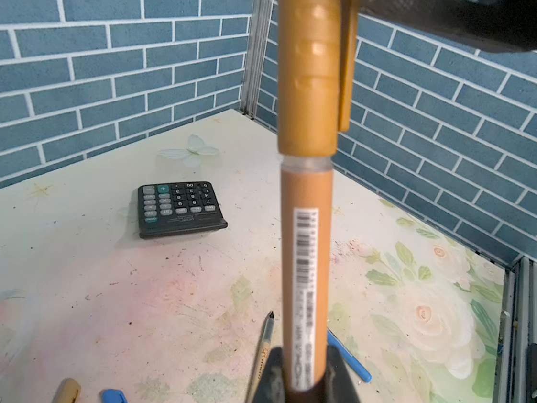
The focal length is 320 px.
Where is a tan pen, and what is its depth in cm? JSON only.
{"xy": [306, 44], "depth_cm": 6.4}
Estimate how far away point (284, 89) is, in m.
0.067
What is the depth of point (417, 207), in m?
0.753
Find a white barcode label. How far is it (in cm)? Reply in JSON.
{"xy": [306, 214], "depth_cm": 7.0}
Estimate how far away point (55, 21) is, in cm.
44.9
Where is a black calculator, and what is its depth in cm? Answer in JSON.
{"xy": [178, 208], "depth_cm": 50.3}
